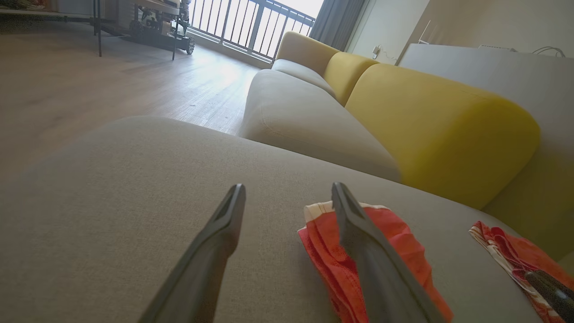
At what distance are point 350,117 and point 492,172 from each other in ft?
1.835

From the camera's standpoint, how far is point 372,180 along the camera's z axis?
1.580ft

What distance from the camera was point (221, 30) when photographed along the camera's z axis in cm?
289.5

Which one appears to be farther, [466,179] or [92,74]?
[92,74]

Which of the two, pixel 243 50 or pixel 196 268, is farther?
pixel 243 50

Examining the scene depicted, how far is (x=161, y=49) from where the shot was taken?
2065 mm

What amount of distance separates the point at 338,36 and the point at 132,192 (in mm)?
3239

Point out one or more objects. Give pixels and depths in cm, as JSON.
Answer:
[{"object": "yellow backrest", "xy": [431, 130], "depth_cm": 75.8}]

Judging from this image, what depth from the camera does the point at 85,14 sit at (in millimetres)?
1588

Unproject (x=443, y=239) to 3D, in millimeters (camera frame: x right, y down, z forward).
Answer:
(268, 143, 366)

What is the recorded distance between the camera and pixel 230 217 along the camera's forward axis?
0.083 meters

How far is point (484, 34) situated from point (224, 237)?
1.888m

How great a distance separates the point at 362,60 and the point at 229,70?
54.02 inches

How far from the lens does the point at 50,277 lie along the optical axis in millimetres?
155

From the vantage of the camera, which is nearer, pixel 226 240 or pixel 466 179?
pixel 226 240

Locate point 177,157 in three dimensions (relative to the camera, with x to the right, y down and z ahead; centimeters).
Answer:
(-16.0, 0.3, 32.5)

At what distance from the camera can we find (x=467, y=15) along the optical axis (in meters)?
1.435

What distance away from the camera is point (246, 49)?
3.021 metres
